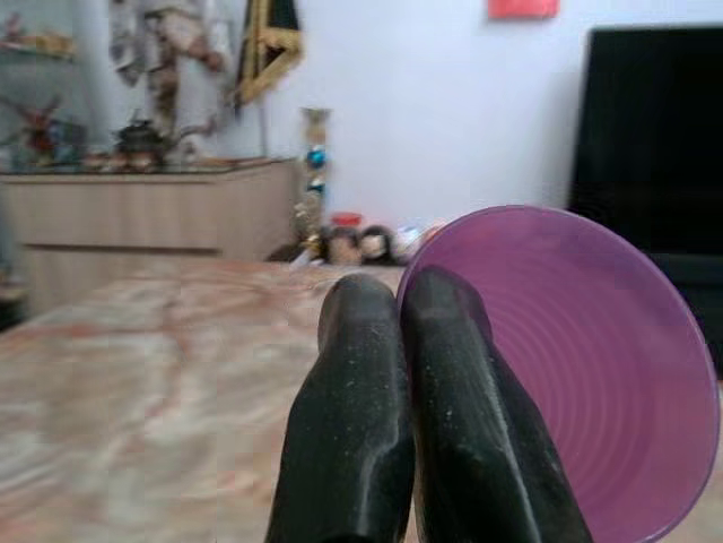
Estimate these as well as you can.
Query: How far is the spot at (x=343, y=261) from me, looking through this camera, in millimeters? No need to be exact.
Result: approximately 1435 mm
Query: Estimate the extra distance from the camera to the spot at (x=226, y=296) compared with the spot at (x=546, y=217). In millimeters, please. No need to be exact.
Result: approximately 645 mm
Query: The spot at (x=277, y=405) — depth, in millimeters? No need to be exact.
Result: approximately 450 mm
